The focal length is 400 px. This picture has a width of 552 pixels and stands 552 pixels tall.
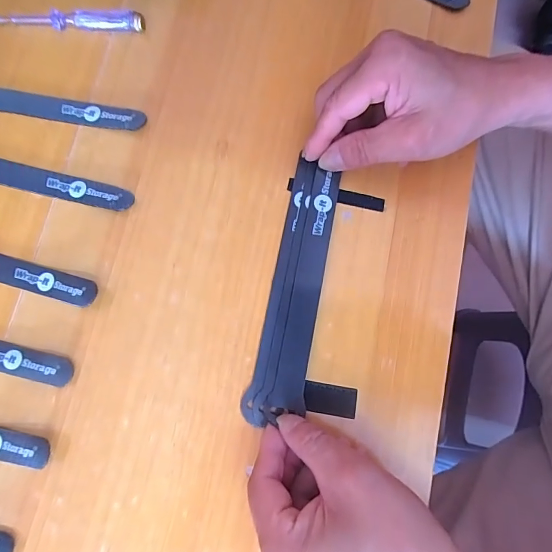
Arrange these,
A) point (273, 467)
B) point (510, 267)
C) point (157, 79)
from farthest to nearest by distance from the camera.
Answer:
point (510, 267) → point (157, 79) → point (273, 467)

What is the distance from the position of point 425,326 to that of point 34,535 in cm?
28.8

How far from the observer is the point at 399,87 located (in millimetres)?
236

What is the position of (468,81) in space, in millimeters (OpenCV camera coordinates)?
(113, -114, 237)

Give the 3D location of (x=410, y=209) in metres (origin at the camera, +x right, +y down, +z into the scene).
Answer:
(0.097, -0.048, 0.288)

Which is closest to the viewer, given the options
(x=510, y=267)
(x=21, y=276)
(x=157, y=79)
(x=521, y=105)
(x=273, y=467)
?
(x=273, y=467)

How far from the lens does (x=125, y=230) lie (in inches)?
11.30

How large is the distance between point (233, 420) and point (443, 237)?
0.646ft

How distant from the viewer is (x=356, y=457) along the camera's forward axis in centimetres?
20.9

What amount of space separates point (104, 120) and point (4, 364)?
190mm

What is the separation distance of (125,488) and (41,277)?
154 millimetres

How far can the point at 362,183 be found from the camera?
294 mm

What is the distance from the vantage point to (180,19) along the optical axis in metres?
0.331

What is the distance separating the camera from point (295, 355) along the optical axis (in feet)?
0.887

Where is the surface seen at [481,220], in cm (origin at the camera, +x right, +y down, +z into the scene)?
(20.5, -5.5, 40.0)

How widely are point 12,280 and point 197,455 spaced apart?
178 millimetres

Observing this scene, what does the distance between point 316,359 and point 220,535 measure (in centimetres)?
12.5

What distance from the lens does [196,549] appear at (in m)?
0.245

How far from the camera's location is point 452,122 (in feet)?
0.796

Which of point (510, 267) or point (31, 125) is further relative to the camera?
point (510, 267)

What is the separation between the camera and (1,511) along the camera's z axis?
0.820ft

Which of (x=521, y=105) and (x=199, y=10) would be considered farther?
(x=199, y=10)

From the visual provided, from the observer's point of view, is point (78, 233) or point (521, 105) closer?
point (521, 105)
